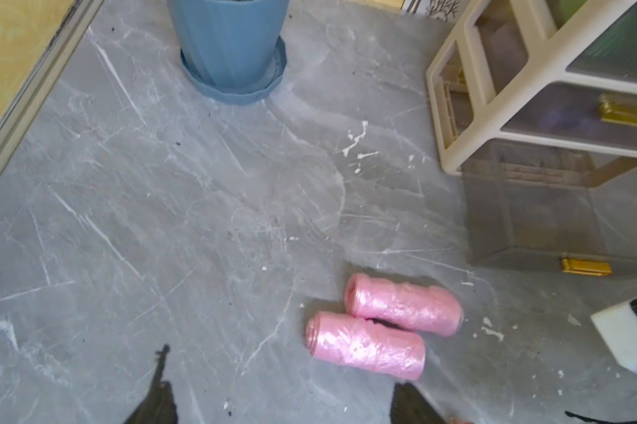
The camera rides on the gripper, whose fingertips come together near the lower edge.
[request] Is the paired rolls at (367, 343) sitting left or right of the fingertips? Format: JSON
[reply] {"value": "right"}
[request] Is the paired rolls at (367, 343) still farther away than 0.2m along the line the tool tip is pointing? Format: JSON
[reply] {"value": false}
